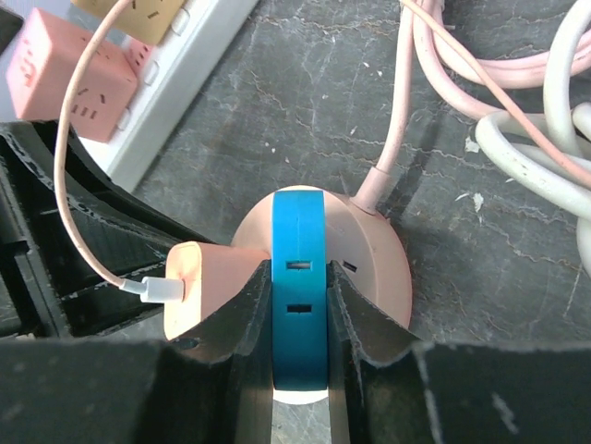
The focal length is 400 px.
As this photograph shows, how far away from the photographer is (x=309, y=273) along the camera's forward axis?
11.8cm

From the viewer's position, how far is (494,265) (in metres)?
0.164

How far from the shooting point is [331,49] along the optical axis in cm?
22.8

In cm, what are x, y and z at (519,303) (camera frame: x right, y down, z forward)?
(8.9, 3.3, 15.6)

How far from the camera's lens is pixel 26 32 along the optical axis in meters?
0.275

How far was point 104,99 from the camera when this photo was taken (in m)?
0.286

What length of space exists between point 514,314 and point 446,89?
3.69 inches

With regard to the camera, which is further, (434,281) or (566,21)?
(434,281)

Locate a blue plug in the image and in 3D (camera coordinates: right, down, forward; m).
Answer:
(298,315), at (0.001, 0.027, 0.116)

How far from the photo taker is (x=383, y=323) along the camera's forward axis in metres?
0.088

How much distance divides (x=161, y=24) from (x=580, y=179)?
0.263 m

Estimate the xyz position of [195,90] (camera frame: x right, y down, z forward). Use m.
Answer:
(-0.073, -0.096, 0.293)

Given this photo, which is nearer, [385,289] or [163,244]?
[385,289]

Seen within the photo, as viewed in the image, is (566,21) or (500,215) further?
(500,215)

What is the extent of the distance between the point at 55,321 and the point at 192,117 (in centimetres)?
17.6

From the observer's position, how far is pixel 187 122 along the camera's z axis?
0.995 ft

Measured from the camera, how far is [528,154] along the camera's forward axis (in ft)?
0.385

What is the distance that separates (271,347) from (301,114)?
15.6 centimetres
